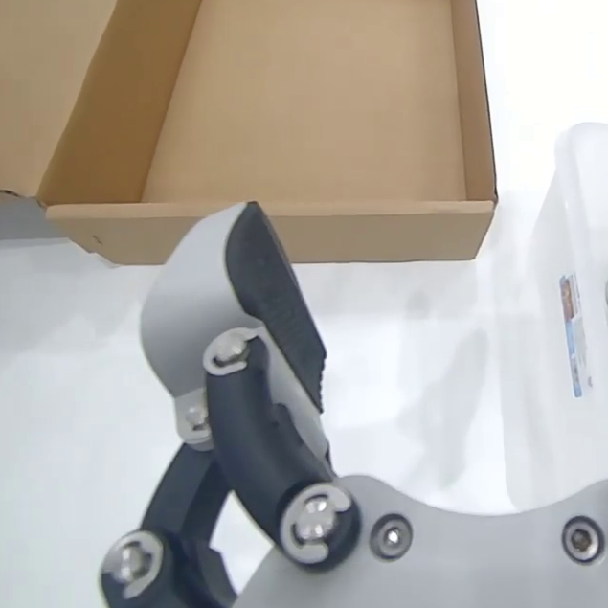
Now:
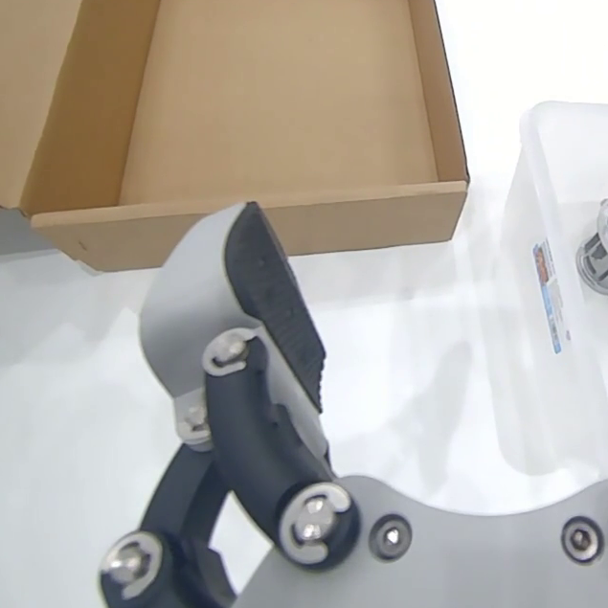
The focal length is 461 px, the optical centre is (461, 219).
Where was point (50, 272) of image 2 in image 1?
[68, 262]
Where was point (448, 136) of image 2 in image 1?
[479, 151]
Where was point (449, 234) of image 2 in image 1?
[473, 252]
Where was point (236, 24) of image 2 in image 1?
[276, 21]
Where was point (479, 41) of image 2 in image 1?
[521, 51]
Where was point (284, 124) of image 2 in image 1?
[314, 126]
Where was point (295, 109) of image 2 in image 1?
[326, 111]
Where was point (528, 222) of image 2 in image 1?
[556, 248]
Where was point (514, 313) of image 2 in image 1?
[535, 343]
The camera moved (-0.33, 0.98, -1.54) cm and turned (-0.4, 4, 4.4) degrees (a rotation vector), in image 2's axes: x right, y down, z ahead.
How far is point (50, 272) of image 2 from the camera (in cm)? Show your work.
Match in image 1: (68, 262)
Lens distortion: too large to triangulate
Depth by eye ≈ 26.7 cm
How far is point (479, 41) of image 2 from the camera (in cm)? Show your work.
Match in image 1: (521, 51)
Lens distortion: small
Corrected for the turn = (521, 51) rotated by (0.4, -4, -4.4) degrees = (476, 45)
Parallax in y = 45 - 41 = 4 px, too small to triangulate
Depth by eye ≈ 41.8 cm
